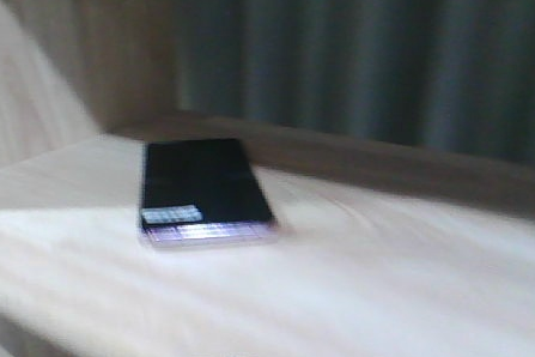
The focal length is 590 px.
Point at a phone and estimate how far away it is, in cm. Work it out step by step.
Position in the image: (218, 180)
Edges: (143, 195), (260, 187)
Apparent size = sqrt((260 - 143)^2 + (195 - 187)^2) = 117 px
Actual size ≈ 7.2 cm
Depth = focal length * actual size / apparent size = 590 * 7.2 / 117 = 36.3 cm
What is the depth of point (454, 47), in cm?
49.3
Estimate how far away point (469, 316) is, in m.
0.251
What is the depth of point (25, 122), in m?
0.445
